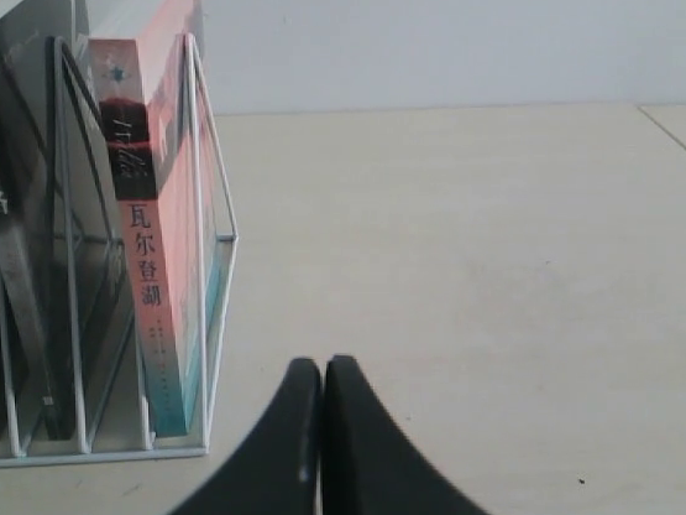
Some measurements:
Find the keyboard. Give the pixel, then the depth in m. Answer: I don't see the keyboard anywhere in the frame.
Where in the image can you see the red-and-teal book? Answer: (155, 240)
